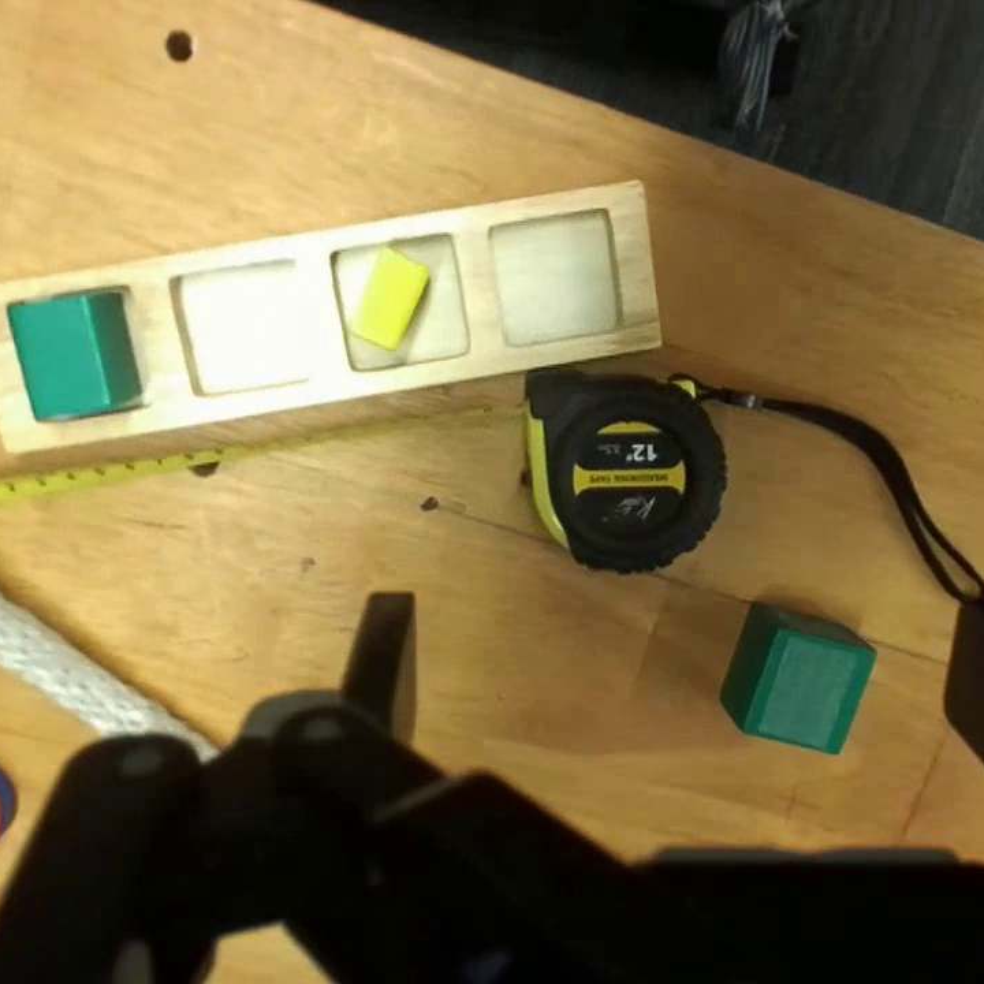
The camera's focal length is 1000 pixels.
How much distance separates the camera from the wooden tray? Answer in cm. Just the number. Answer: 31.8
Hey, how wide's the green cube? Answer in cm. Just the number. Answer: 4.3
depth of the tape measure
Answer in cm. Just the number. Answer: 30.4
